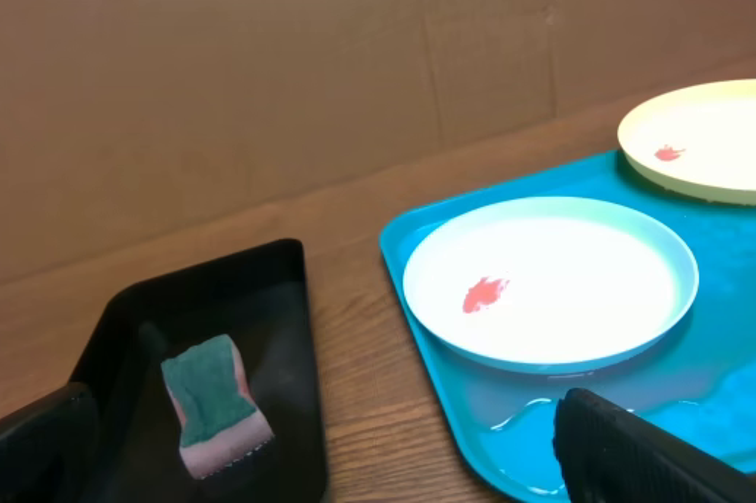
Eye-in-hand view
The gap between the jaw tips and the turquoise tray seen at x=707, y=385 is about 25.2 cm.
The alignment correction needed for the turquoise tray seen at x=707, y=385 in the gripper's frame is 19.9 cm to the right and 10.3 cm down.
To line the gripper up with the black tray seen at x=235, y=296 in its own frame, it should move 8.4 cm to the left and 16.6 cm down.
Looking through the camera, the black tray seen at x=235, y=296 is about 43.8 cm away.
